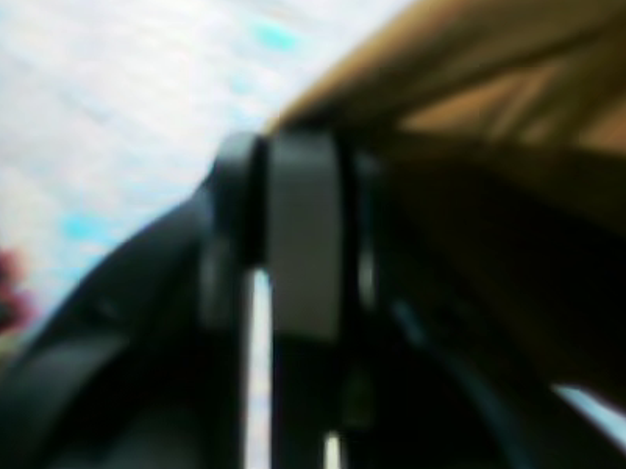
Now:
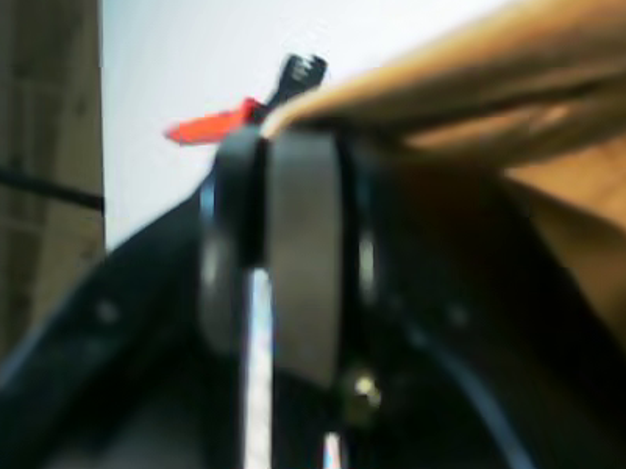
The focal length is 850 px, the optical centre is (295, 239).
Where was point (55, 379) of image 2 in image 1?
on the gripper
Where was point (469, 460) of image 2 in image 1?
on the gripper
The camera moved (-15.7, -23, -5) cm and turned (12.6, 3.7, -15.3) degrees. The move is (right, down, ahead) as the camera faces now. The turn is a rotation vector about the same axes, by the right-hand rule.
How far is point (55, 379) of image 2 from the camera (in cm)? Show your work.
In image 1: it moves with the camera, so can't triangulate
Depth by eye ≈ 7.6 cm
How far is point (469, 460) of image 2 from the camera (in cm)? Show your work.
In image 1: it moves with the camera, so can't triangulate
Depth by eye ≈ 7.4 cm
